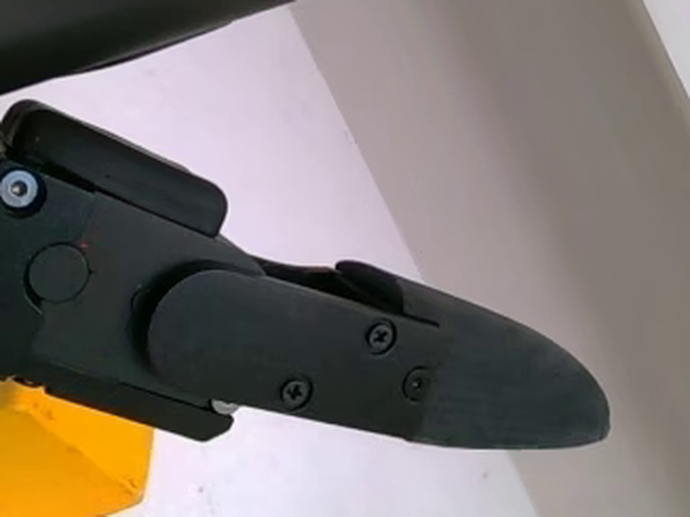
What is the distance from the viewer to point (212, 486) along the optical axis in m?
0.31

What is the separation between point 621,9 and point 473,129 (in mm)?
127

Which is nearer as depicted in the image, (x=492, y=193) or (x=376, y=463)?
(x=376, y=463)

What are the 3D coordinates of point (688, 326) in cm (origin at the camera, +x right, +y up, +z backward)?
(24.2, -4.6, -62.5)

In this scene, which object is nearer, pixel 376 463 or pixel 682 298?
pixel 376 463

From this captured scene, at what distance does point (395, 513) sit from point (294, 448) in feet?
0.28

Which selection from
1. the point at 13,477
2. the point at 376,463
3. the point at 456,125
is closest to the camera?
the point at 13,477

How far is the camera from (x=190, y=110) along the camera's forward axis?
1.404ft

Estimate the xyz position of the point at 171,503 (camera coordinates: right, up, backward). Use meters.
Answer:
(-0.060, -0.084, -0.290)

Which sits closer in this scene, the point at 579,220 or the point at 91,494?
the point at 91,494

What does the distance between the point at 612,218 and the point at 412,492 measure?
10.43 inches

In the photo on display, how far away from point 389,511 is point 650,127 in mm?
317

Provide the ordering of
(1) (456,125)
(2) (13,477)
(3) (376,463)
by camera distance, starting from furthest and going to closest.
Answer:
1. (1) (456,125)
2. (3) (376,463)
3. (2) (13,477)

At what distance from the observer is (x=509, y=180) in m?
0.62

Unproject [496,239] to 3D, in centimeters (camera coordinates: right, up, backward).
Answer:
(11.2, 1.5, -63.7)

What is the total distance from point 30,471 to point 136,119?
215mm

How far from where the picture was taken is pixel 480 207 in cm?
63.0

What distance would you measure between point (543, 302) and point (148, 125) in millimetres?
369

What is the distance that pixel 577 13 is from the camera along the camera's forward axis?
1.820 feet

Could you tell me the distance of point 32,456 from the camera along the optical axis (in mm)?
192

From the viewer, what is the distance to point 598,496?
69.9cm

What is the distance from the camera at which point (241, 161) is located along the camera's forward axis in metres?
0.46

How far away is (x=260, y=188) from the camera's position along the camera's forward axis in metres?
0.47
